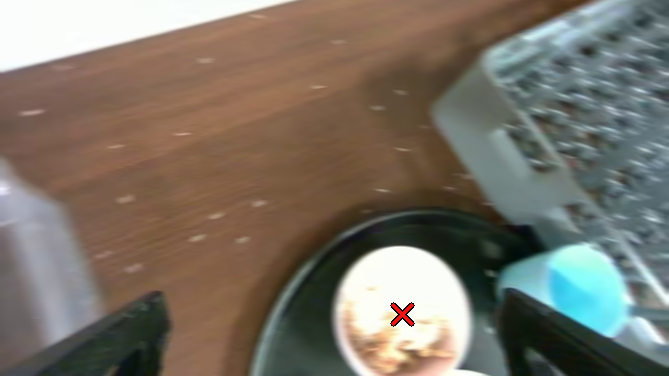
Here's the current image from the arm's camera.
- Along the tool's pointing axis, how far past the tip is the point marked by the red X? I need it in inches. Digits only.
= 6.3
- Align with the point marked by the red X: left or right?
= right
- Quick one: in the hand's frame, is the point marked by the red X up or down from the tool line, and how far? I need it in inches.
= down 6.8
